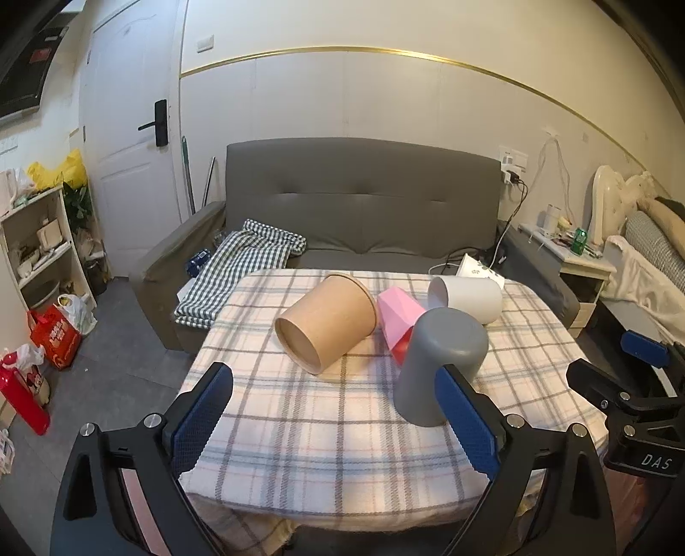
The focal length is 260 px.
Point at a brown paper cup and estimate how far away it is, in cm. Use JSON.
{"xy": [336, 315], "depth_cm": 26.3}
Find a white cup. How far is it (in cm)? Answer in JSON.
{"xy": [474, 296], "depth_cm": 31.7}
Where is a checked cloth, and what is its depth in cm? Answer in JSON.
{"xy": [260, 246], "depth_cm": 92.3}
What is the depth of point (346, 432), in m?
0.223
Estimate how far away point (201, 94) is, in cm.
84.4
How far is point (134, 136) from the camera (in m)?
0.930
